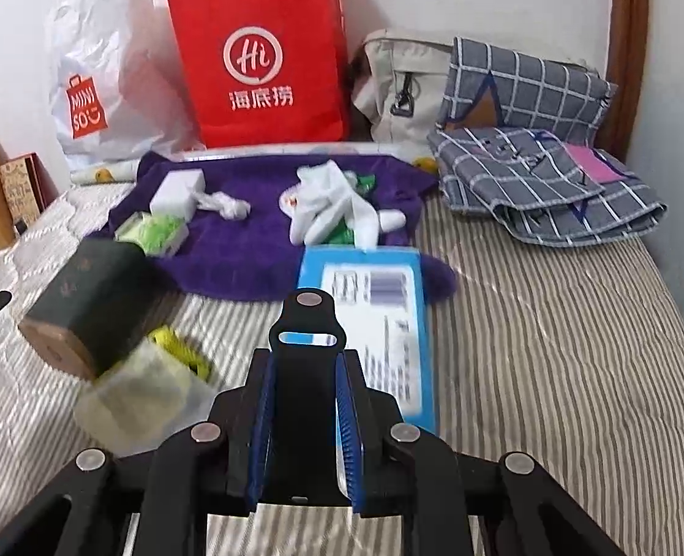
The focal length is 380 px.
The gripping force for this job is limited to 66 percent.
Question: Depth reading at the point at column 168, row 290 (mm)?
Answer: 343 mm

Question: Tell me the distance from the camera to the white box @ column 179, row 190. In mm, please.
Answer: 415 mm

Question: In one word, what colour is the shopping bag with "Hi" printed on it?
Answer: Red

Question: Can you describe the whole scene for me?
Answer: A black gripper with blue pads reaches over a surface covered in striped fabric. Small items rest on and around a purple cloth, including a dark box, a blue and white box and some packets. Behind them are a white plastic bag, a red shopping bag, a beige bag and a grey checked cloth.

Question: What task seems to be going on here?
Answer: The gripper seems to be handling or sorting the assorted items laid out on the striped fabric.

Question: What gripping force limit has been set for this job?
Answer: The gripping force limit is 66 percent.

